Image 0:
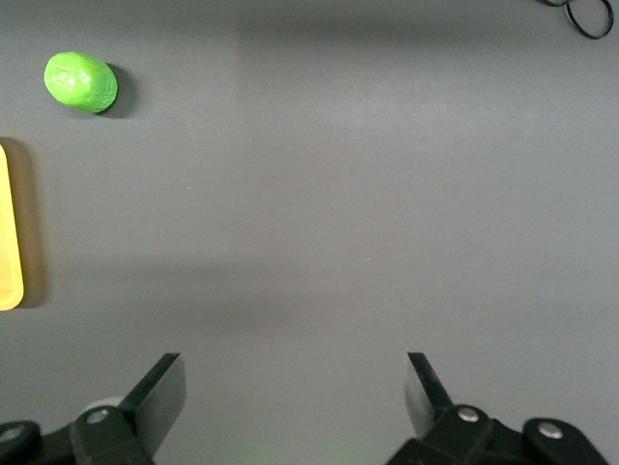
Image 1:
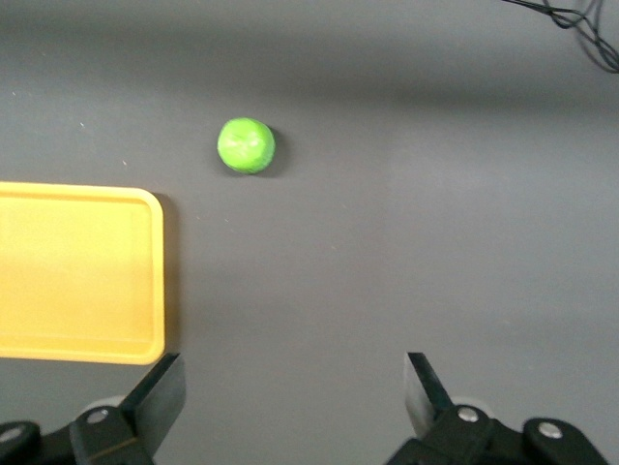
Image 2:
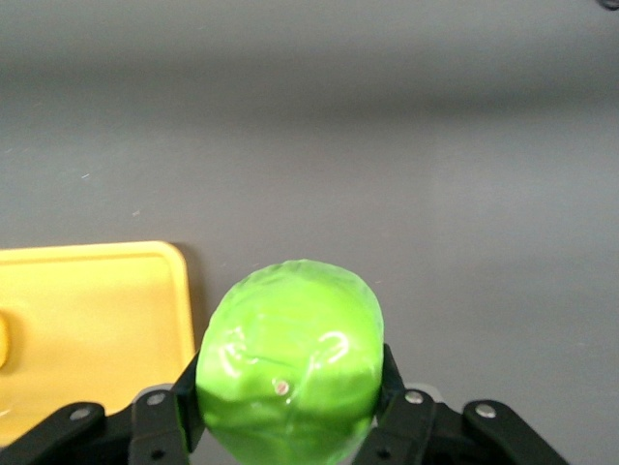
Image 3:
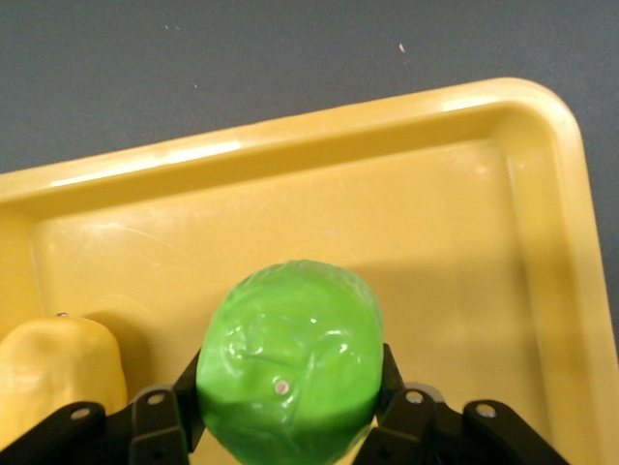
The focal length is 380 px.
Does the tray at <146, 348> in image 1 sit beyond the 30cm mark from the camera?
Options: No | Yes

Yes

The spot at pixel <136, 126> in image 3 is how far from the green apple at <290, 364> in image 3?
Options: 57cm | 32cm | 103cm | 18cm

18cm

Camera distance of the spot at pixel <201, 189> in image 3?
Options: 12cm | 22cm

22cm

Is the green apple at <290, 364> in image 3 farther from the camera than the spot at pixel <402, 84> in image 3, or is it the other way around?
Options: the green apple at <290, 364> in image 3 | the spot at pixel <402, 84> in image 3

the spot at pixel <402, 84> in image 3

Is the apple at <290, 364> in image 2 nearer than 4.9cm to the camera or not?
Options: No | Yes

No

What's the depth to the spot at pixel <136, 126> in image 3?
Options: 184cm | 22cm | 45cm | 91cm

22cm

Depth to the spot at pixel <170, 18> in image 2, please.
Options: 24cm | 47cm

47cm

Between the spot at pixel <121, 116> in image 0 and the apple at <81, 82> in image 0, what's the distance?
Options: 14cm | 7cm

7cm

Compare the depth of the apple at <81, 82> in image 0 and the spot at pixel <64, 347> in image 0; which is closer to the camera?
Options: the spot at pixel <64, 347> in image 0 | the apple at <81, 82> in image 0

the apple at <81, 82> in image 0

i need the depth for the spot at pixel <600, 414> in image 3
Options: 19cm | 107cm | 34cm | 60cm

19cm

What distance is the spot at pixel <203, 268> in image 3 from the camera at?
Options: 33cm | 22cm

22cm

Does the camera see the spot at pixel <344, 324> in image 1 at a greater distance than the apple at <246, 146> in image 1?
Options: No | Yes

Yes

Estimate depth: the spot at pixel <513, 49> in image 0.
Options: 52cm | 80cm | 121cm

52cm

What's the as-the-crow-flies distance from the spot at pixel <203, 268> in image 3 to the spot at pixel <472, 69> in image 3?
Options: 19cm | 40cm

19cm

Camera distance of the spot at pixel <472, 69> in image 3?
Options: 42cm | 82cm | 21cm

21cm

